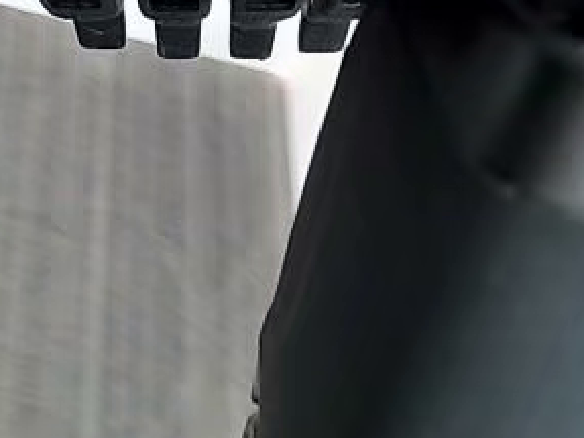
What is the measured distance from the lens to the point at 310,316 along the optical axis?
64mm

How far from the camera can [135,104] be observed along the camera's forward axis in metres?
0.733

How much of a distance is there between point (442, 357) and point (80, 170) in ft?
2.197

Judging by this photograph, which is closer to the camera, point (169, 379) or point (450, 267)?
point (450, 267)

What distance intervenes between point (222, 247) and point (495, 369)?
0.709 meters

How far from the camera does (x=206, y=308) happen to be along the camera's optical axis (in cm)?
72.2

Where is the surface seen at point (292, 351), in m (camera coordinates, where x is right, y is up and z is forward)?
(0.000, -0.014, 0.067)

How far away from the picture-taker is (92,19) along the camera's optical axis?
10.4 centimetres

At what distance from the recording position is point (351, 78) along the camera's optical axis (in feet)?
0.205

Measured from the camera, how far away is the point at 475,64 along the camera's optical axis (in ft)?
0.158

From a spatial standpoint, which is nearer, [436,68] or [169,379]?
[436,68]

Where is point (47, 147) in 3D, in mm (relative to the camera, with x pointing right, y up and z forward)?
(-275, 80, 654)

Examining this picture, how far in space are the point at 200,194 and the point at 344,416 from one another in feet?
2.318

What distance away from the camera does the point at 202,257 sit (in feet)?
2.408

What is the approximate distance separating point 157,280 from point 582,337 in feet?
2.188

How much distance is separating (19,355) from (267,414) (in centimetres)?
59.0

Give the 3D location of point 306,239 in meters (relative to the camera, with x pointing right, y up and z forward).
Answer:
(0.001, -0.002, 0.069)

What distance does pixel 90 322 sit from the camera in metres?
0.636

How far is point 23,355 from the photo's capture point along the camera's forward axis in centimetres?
58.9

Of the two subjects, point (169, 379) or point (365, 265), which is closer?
point (365, 265)
